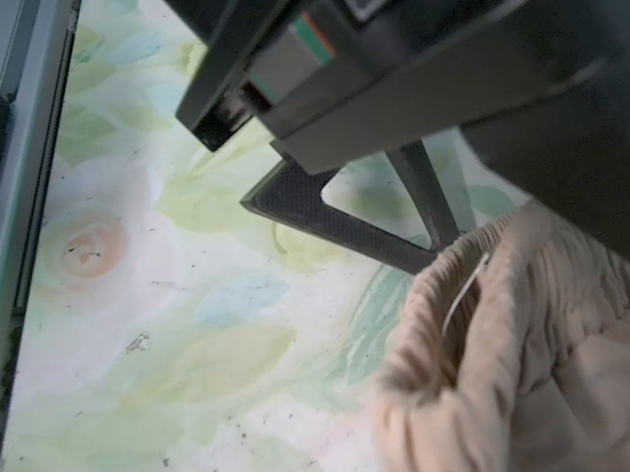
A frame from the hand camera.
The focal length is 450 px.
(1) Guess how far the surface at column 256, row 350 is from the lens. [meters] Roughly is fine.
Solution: 0.19 meters
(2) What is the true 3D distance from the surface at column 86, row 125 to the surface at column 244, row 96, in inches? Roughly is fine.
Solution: 8 inches
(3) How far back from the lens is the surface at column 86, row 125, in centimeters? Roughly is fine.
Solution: 26 centimeters
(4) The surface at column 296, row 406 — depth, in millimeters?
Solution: 181 millimeters
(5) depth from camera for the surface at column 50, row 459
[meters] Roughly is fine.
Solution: 0.19 meters
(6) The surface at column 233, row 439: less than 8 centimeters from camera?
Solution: no
